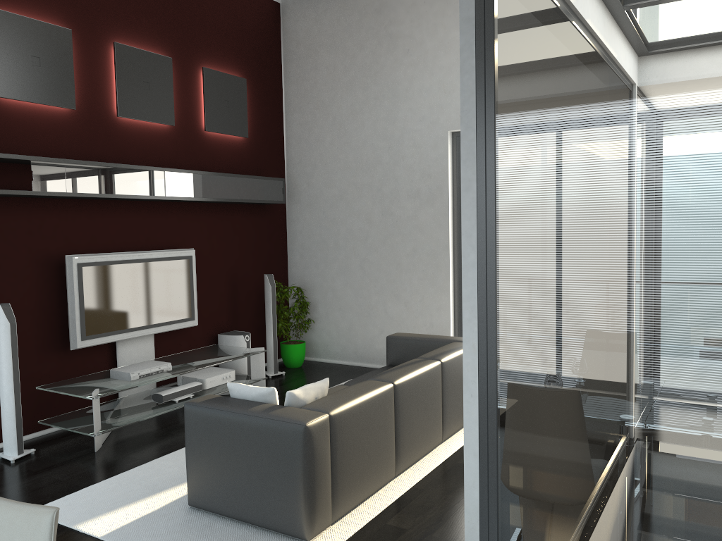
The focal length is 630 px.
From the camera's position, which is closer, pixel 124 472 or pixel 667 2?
pixel 667 2

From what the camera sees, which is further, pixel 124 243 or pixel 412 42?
pixel 412 42

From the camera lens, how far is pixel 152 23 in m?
6.16

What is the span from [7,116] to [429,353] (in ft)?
12.6

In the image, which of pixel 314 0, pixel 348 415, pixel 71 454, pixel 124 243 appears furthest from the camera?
pixel 314 0

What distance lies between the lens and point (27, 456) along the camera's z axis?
15.5ft

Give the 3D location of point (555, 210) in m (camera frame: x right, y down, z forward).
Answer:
(0.56, -0.17, 1.80)

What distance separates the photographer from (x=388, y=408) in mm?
4017

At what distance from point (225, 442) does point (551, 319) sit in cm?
231

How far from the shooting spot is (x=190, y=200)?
6.21 m

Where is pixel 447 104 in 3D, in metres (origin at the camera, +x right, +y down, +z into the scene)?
(0.94, -1.80, 6.77)

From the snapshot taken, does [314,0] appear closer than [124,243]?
No

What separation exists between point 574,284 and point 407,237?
17.6ft

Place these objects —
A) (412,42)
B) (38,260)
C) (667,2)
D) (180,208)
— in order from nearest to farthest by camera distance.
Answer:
(667,2) → (38,260) → (180,208) → (412,42)

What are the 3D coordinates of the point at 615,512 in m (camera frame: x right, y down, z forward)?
(0.72, 0.68, 1.77)

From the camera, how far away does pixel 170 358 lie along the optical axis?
6.14 meters

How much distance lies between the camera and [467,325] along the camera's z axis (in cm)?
196

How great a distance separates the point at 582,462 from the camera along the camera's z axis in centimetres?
181

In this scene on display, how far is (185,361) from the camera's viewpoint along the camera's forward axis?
599 centimetres

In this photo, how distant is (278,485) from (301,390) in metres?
0.56

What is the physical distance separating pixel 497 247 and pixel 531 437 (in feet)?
1.91

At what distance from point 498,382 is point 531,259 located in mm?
395

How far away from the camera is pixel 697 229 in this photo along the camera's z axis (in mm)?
1612
